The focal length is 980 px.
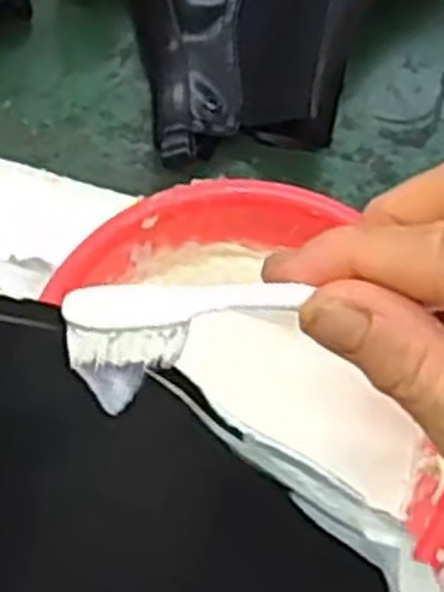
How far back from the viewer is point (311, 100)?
0.55 meters

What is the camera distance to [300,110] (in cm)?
55.1

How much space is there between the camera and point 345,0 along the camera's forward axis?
21.63 inches

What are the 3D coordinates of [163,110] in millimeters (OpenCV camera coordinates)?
(-34, -108, 564)

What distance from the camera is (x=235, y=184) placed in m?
0.46

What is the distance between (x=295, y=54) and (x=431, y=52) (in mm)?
116

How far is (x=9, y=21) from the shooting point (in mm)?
608

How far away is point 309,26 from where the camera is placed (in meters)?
0.55

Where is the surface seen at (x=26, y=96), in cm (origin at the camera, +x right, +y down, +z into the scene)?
(-12.1, -12.3, 59.2)

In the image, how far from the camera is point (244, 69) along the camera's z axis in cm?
56.8

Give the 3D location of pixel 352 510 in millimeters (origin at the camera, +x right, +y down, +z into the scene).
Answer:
(33, 54, 265)

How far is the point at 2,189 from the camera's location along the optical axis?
1.720 feet

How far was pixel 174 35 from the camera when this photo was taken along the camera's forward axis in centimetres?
57.7

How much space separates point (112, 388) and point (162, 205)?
22.2cm
